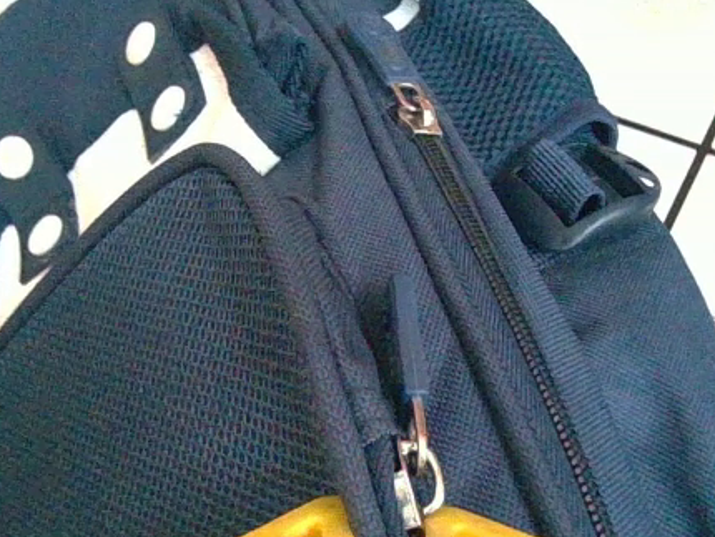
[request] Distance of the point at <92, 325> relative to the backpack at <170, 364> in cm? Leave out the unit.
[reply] 2.9
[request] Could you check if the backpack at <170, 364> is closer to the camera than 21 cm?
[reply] Yes.
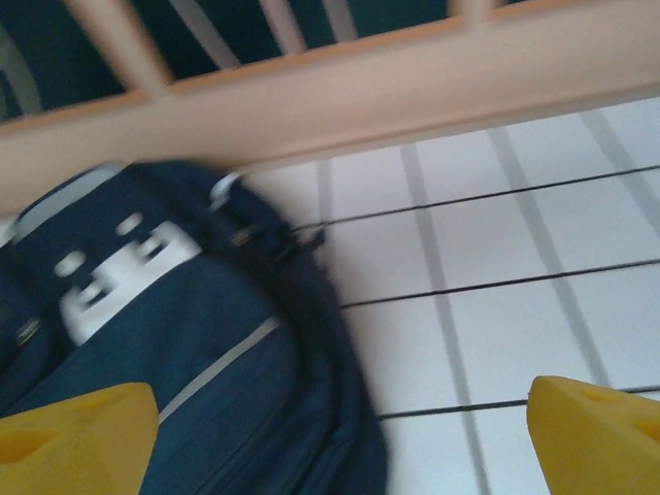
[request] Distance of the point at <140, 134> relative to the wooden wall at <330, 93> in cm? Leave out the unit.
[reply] 23.5
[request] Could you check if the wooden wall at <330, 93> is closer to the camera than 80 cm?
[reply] Yes.
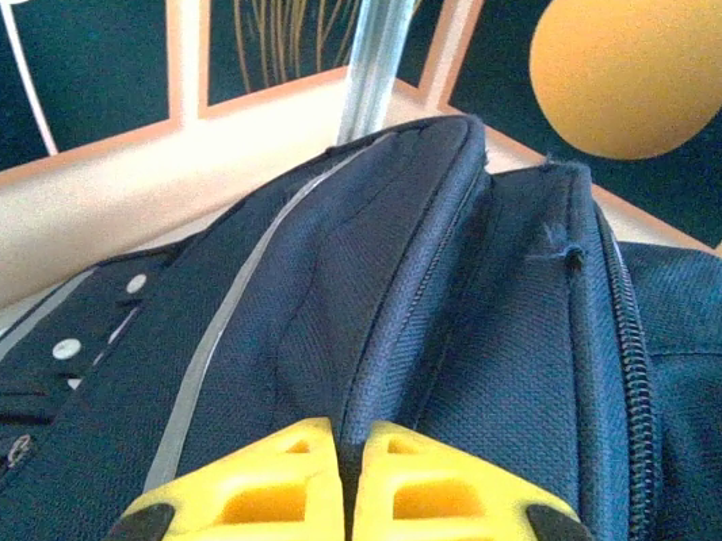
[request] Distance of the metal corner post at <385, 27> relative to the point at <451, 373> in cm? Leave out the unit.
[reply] 57.4
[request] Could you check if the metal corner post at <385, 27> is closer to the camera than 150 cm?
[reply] Yes.
